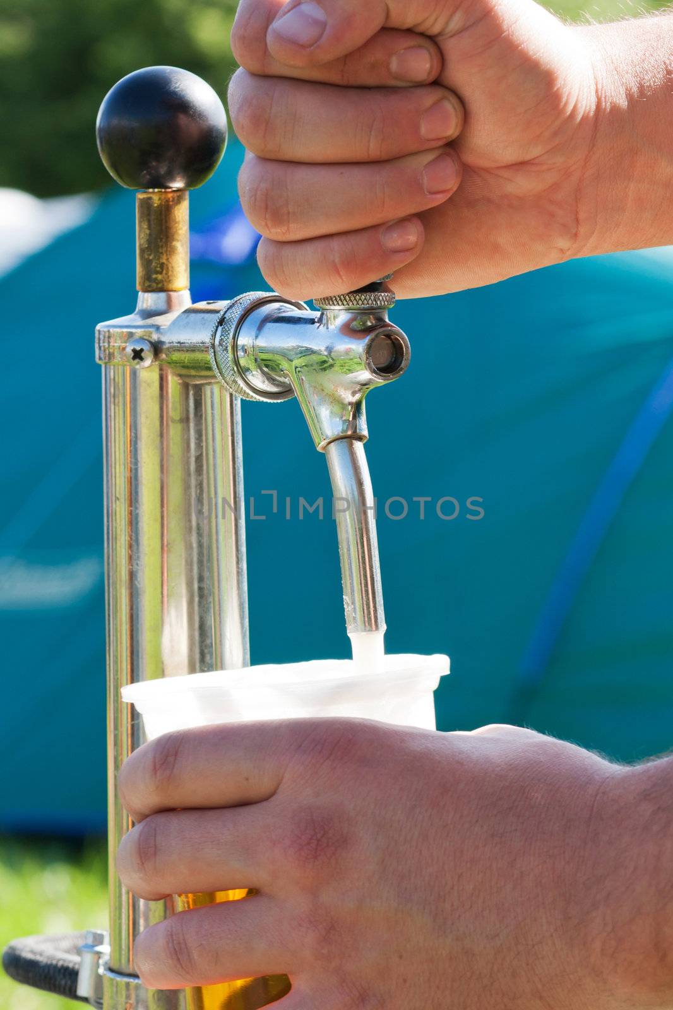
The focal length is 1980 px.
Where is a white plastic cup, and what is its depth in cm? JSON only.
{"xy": [291, 695], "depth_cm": 55.8}
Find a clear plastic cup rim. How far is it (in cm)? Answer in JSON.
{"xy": [294, 681], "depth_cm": 55.6}
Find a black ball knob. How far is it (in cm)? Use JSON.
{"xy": [161, 129], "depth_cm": 63.6}
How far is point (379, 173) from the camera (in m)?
0.63
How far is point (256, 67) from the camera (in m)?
0.63
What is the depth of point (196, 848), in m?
0.55
